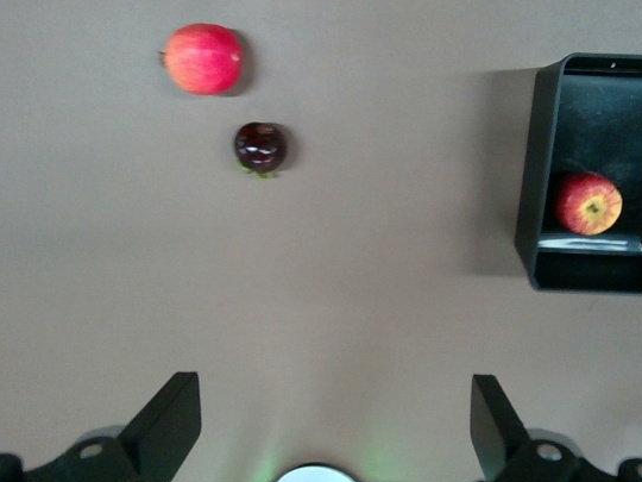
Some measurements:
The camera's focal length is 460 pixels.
**Question:** i need the depth for the apple at (589, 201)
Answer in cm.
**Answer:** 49.9 centimetres

**Question:** What's the left/right, up/down, in/out move that gets the jaws onto the uniformly red round fruit at (202, 52)? Answer in cm.
**Answer:** Left by 15.5 centimetres, up by 21.0 centimetres and forward by 32.4 centimetres

**Question:** The apple at (589, 201) - right of the hand or not? Return a boolean.
**Answer:** True

**Question:** camera image wise should i go up or down to be aiming at the apple at (589, 201)
**Answer:** Up

